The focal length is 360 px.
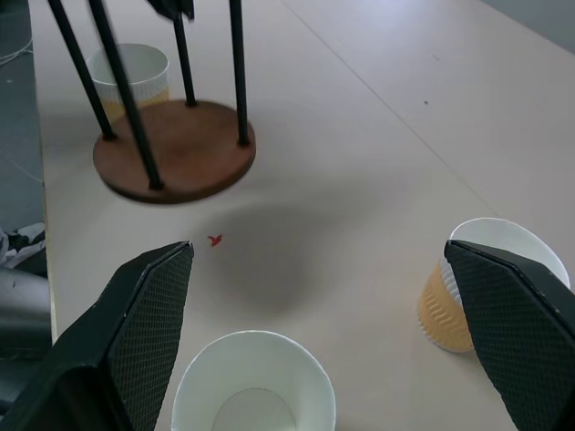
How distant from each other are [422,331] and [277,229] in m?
0.144

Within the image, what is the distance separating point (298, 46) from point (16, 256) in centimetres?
101.7

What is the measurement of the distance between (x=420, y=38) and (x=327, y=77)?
21.5cm

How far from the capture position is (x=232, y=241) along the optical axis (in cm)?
30.7

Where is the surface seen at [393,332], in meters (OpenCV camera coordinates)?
(0.081, 0.090, 0.276)

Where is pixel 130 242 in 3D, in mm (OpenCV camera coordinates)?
(-131, 23, 297)

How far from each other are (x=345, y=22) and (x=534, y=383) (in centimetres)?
63.2

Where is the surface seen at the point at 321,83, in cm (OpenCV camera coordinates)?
(4.5, -17.5, 47.4)

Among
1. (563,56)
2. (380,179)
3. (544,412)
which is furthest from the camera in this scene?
(563,56)

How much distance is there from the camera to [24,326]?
0.404 m

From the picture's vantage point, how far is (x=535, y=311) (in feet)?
0.219

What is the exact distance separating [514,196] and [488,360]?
35.7 centimetres

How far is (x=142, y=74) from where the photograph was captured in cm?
34.6

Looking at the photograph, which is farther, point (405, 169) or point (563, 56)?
point (563, 56)

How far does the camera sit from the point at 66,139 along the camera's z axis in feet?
1.209

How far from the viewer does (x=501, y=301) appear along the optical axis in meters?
0.077

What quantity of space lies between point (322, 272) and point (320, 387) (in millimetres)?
128

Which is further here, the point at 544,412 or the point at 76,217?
the point at 76,217

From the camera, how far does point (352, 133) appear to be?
16.37 inches

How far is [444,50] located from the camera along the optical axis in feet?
1.851

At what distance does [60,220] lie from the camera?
1.009 ft

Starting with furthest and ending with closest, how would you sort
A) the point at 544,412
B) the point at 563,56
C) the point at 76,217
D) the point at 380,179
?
the point at 563,56 → the point at 380,179 → the point at 76,217 → the point at 544,412

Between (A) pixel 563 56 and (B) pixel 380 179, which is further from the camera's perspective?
(A) pixel 563 56
